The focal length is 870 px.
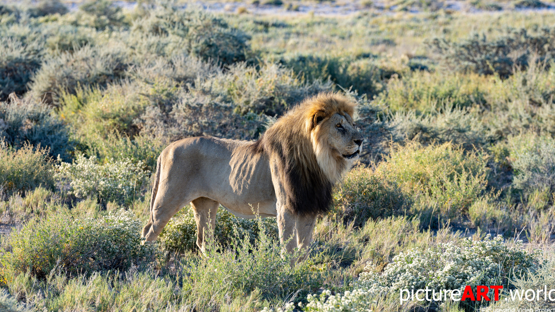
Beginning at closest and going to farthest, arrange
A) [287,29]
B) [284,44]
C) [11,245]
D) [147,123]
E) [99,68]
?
1. [11,245]
2. [147,123]
3. [99,68]
4. [284,44]
5. [287,29]

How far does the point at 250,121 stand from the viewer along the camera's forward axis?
1958cm

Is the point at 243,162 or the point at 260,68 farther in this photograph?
the point at 260,68

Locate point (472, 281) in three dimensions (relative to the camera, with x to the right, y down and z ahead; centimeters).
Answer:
(191, 123, 853)

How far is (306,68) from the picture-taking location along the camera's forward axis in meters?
28.4

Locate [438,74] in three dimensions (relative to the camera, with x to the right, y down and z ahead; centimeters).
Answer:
(588, -297, 3179)

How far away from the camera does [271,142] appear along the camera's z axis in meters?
9.07

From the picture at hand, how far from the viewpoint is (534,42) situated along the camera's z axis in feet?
111

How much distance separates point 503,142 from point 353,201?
8.08 metres

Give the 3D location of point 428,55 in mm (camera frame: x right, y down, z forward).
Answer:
(7350, -4885, 42519)

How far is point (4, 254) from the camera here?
30.4ft

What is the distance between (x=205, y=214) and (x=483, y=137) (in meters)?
11.3

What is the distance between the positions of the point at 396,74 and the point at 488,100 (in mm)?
6014

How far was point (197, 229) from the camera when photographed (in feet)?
34.8

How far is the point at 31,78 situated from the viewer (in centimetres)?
2455

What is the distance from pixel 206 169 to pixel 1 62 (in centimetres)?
1753

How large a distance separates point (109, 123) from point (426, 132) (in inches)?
280

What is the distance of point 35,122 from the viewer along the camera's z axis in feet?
60.5

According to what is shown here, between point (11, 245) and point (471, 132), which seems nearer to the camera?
point (11, 245)

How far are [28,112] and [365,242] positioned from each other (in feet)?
30.5

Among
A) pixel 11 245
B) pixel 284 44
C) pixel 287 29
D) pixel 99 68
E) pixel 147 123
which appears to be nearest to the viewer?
pixel 11 245

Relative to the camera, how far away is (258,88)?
21.2 m

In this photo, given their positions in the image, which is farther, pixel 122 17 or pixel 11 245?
pixel 122 17
